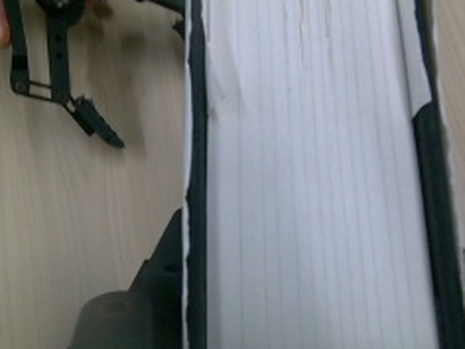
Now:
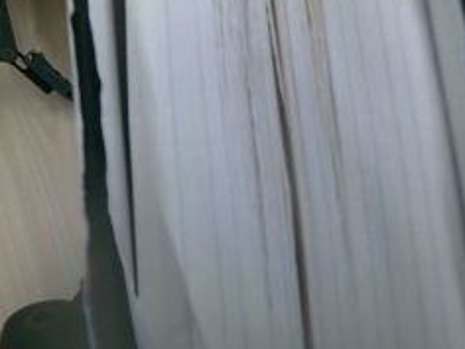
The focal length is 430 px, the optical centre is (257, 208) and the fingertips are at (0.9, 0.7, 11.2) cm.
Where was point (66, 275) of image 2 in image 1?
[76, 298]
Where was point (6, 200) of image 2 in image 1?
[33, 226]
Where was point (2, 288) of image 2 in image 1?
[13, 307]
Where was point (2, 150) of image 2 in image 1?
[38, 181]
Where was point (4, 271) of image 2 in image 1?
[19, 290]
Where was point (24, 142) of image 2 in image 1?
[59, 176]
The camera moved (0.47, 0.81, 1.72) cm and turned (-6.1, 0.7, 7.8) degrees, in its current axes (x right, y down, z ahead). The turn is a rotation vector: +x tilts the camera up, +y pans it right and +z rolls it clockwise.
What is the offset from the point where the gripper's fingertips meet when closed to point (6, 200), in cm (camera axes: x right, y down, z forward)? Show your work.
In image 1: (33, 226)
Lens distortion: small
With the camera's turn undone = (33, 226) rotated by (6.1, -0.7, -7.8) degrees = (28, 211)
Shift in x = 28 - 6 = 22 px
Pixels from centre = 28 - 257 = -229 px
Depth = (focal length * move right - pixels from centre * move ahead) / shift = (430 * 0.47 - (-229) * 1.72) / 22 = (202.1 - (-393.88)) / 22 = 595.98 / 22 = 27.1 cm
Right of the camera = (x - centre x) * depth / focal length = (6 - 257) * 27.1 / 430 = -15.8 cm
Down from the camera = (y - centre y) * depth / focal length = (200 - 208) * 27.1 / 430 = -0.5 cm
From the fingertips = (right, down, depth) - fingertips = (-15.8, -0.5, 27.1) - (0.9, 0.7, 11.2) = (-16.7, -1.2, 15.9) cm
Between the fingers? no
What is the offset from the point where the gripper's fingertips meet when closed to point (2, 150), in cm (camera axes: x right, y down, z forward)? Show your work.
In image 1: (38, 181)
Lens distortion: small
With the camera's turn undone = (38, 181) rotated by (6.1, -0.7, -7.8) degrees = (25, 165)
Shift in x = 25 - 2 = 23 px
Pixels from centre = 25 - 257 = -232 px
Depth = (focal length * move right - pixels from centre * move ahead) / shift = (430 * 0.47 - (-232) * 1.72) / 23 = (202.1 - (-399.04)) / 23 = 601.14 / 23 = 26.1 cm
Right of the camera = (x - centre x) * depth / focal length = (2 - 257) * 26.1 / 430 = -15.5 cm
Down from the camera = (y - centre y) * depth / focal length = (150 - 208) * 26.1 / 430 = -3.5 cm
From the fingertips = (right, down, depth) - fingertips = (-15.5, -3.5, 26.1) - (0.9, 0.7, 11.2) = (-16.4, -4.2, 14.9) cm
Between the fingers? no
